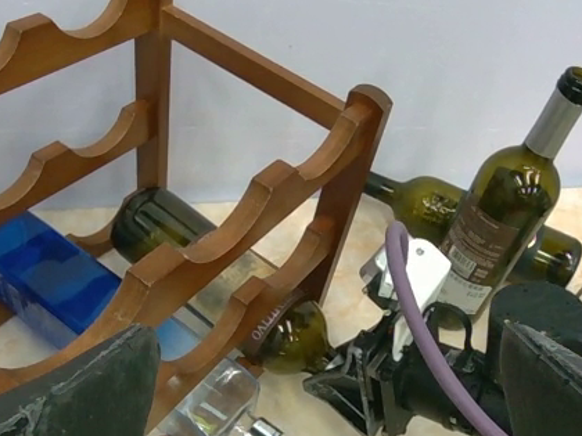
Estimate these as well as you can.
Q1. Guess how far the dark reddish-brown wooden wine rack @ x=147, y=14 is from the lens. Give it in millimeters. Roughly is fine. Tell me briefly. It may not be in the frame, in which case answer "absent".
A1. Roughly 493 mm from the viewpoint.

